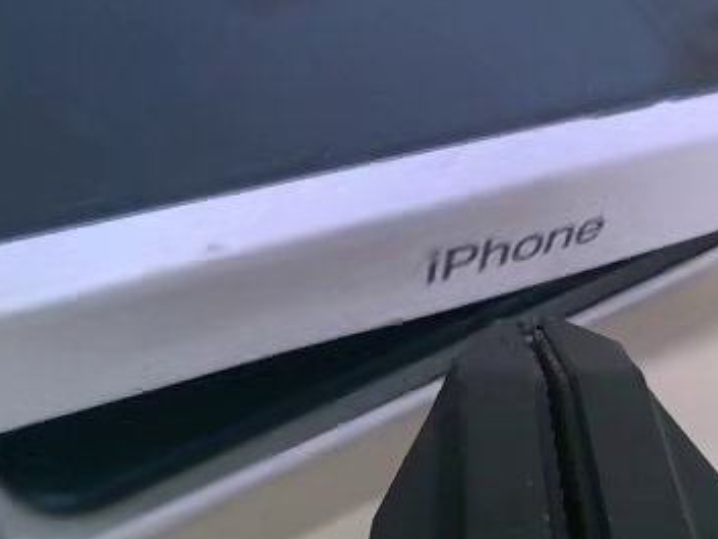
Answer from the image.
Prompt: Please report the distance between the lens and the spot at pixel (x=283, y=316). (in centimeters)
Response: 10.3 cm

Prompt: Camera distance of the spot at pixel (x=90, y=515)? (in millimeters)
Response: 128 mm

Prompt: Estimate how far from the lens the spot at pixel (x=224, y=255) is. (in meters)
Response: 0.091 m

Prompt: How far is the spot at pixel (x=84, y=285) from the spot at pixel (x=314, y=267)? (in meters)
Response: 0.025 m

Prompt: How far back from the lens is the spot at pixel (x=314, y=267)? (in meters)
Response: 0.098 m

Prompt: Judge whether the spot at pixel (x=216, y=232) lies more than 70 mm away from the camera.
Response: yes

